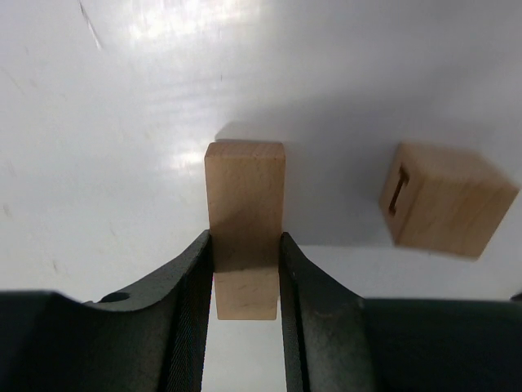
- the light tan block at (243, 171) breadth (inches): 1.2
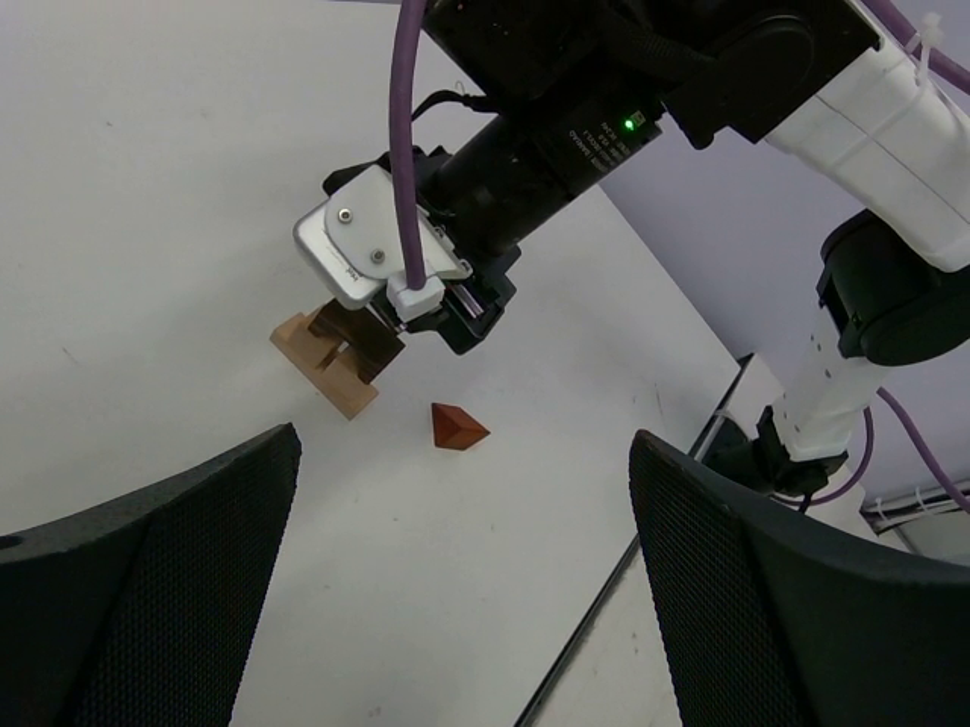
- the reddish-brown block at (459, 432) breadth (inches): 1.9
